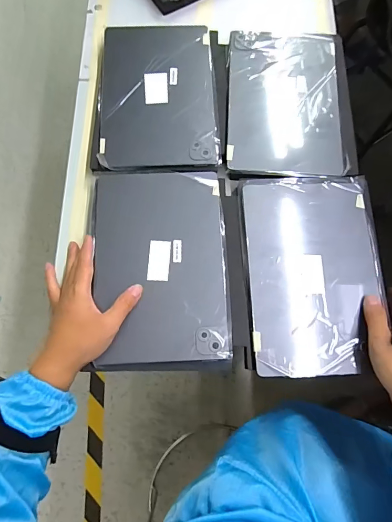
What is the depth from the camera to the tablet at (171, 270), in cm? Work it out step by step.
Edge pixels: (160, 173), (160, 370)
Real span parallel to the image plane ≈ 25.5 cm
Span in pixels = 370 - 173 = 197 px
Focal length ≈ 350 px
Distance from the camera = focal length · real span / span in pixels = 350 · 25.5 / 197 = 45.3 cm
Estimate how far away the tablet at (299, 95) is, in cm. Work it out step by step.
Edge pixels: (294, 36), (293, 176)
Real span parallel to the image plane ≈ 21.6 cm
Span in pixels = √((294 - 293)² + (176 - 36)²) = 140 px
Distance from the camera = focal length · real span / span in pixels = 350 · 21.6 / 140 = 54.0 cm
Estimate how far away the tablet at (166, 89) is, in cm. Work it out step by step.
Edge pixels: (158, 27), (158, 167)
Real span parallel to the image plane ≈ 21.3 cm
Span in pixels = 167 - 27 = 140 px
Distance from the camera = focal length · real span / span in pixels = 350 · 21.3 / 140 = 53.2 cm
